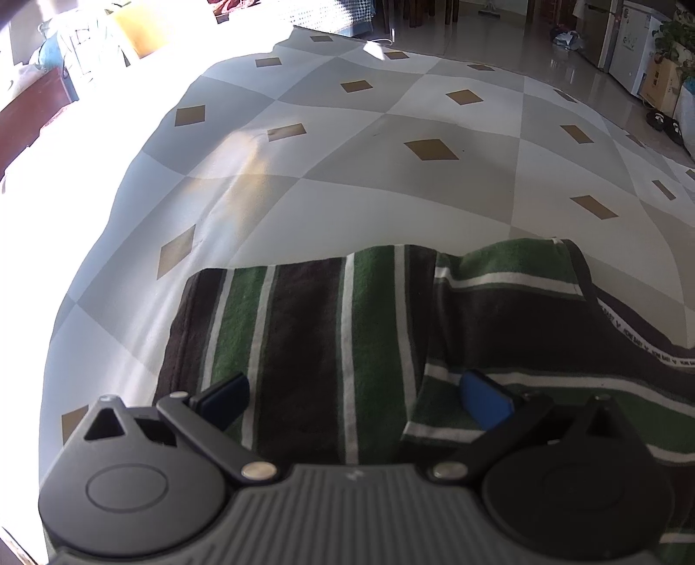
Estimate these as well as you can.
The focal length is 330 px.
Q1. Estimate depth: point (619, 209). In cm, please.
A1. I'd say 23.8 centimetres.

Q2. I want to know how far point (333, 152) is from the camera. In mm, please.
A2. It's 283 millimetres away.

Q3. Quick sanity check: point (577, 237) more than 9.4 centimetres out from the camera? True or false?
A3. true

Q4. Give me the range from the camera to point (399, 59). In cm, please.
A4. I'd say 49.4 centimetres.

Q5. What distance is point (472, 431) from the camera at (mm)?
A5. 127 millimetres or so.

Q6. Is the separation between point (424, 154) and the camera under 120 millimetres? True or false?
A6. false

